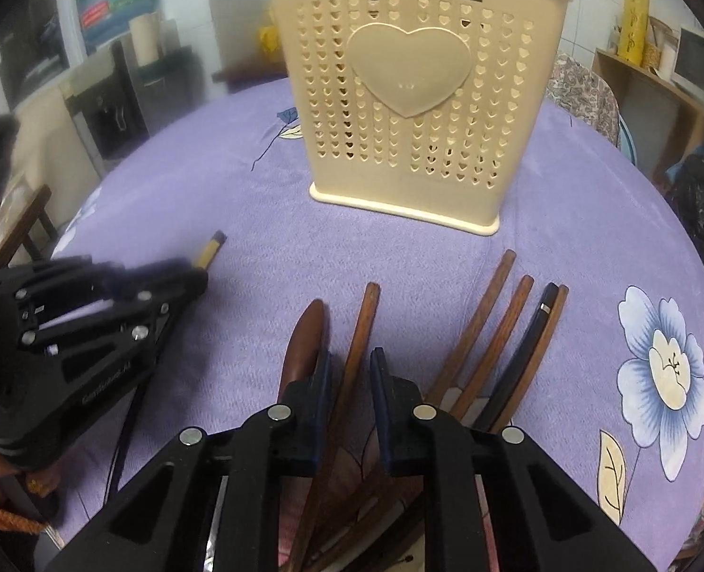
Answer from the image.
Q: distance from camera to the brown chopstick located at (365, 323)? A rough figure will do.
A: 136 millimeters
Q: what depth is the spot at (507, 324) at
A rough figure will do.
A: 131 millimeters
Q: Could you figure out which of the spot at (250, 149) and the dark wooden handle located at (305, 342) is farther away?
A: the spot at (250, 149)
Q: Which has the larger distance to the camera, the spot at (316, 519) or the spot at (327, 189)?
A: the spot at (327, 189)
Q: closest to cam between the spot at (573, 139) and the spot at (514, 325)?
A: the spot at (514, 325)
Q: From the camera, how far is the spot at (345, 295)? A rough figure will do.
A: 150 millimeters
